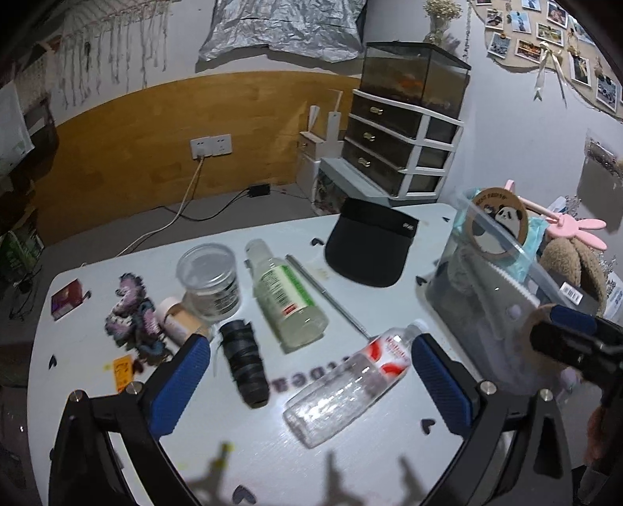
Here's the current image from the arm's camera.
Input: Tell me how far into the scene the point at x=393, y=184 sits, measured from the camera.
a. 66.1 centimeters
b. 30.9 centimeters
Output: a
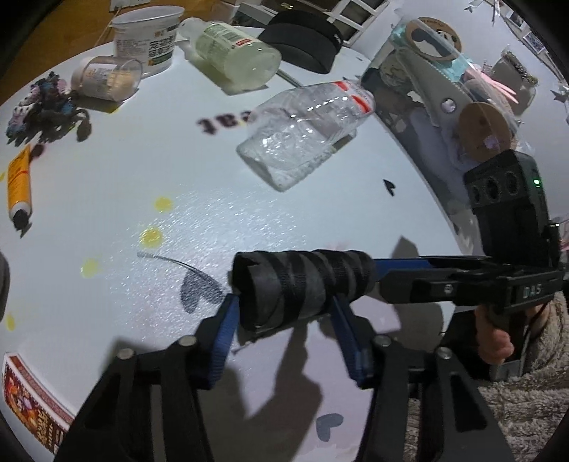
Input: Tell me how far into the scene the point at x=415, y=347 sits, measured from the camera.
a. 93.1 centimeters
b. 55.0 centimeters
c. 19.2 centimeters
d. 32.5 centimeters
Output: c
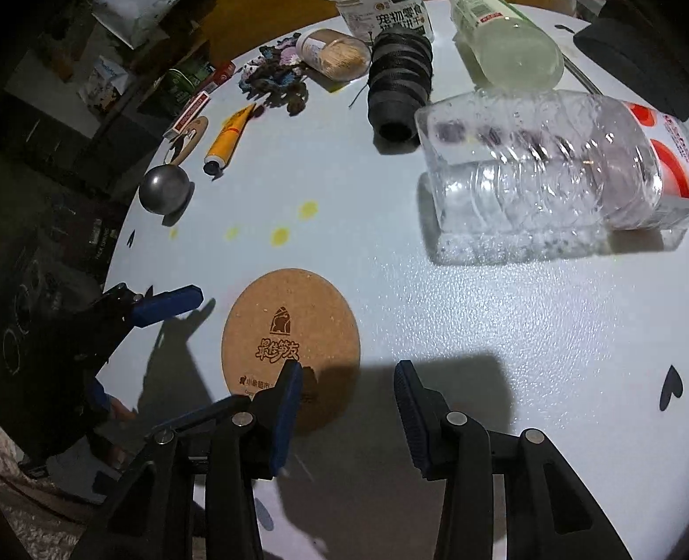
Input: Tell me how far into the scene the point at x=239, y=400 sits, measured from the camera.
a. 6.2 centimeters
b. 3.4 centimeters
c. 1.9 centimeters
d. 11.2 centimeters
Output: d
